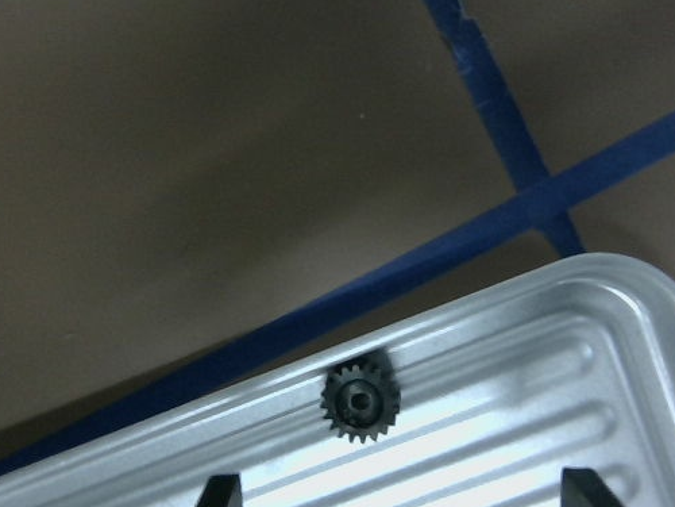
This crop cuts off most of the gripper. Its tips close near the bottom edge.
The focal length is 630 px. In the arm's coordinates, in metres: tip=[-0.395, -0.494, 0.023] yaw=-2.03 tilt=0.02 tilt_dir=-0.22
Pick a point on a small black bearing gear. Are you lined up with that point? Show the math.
Small black bearing gear: pixel (359, 403)
Where the gripper would land: (393, 462)
Gap right in the picture ≈ -0.009 m
Gap up in the picture ≈ 0.020 m
Picture right, in the arm's axes = (cos(yaw), sin(yaw)) = (cos(-2.03), sin(-2.03)) = (-0.443, -0.896)
Picture up, in the arm's axes = (-sin(yaw), cos(yaw)) = (0.896, -0.443)
Move = gap right × picture right + gap up × picture up = -0.009 × (-0.443, -0.896) + 0.020 × (0.896, -0.443) = (0.022, -0.001) m
New position = tip + move = (-0.395, -0.494) + (0.022, -0.001) = (-0.373, -0.495) m
Length of the move = √(0.022² + (-0.001)²) = 0.022 m
Lined up (within 0.02 m)? 0.022 ≥ 0.02, so no
